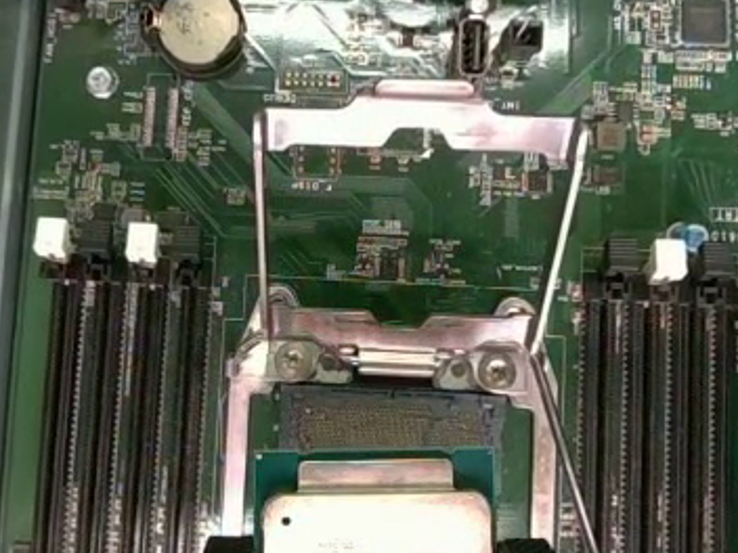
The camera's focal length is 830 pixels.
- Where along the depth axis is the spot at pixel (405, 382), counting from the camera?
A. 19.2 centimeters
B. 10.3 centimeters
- A.
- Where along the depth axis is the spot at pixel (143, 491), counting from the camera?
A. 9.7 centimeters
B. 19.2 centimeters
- B.
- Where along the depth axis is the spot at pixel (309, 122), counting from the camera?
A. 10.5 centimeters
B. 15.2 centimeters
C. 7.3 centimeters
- B.
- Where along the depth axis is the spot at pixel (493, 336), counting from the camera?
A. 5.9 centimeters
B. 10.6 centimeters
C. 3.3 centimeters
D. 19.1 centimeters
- D.
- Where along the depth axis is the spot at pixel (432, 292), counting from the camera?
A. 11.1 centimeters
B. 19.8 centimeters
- B.
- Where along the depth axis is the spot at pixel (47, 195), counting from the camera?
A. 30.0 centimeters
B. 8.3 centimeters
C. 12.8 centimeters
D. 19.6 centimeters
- D.
